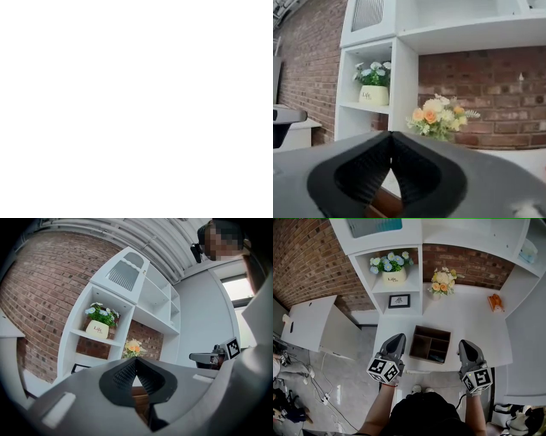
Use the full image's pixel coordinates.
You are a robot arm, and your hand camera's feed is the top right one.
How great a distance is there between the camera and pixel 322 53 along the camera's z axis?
103.1cm

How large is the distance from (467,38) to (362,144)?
0.458m

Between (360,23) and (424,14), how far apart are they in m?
0.343

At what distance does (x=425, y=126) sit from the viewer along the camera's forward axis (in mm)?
393

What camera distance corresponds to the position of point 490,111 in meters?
0.583

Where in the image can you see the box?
(378, 217)

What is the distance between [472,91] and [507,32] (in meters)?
0.318

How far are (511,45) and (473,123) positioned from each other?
381 mm

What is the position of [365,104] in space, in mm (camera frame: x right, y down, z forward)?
(-169, -11, 488)

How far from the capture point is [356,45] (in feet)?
1.507

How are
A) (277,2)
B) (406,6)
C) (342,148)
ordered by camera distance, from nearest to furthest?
(342,148)
(406,6)
(277,2)

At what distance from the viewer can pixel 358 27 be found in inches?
17.20

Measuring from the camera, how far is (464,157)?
77 millimetres

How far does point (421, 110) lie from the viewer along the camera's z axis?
0.415 metres

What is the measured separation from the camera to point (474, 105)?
60.6 cm

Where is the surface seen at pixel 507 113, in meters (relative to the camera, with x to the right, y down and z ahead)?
(0.447, 0.045, 0.554)

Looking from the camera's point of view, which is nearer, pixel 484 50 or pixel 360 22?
pixel 360 22
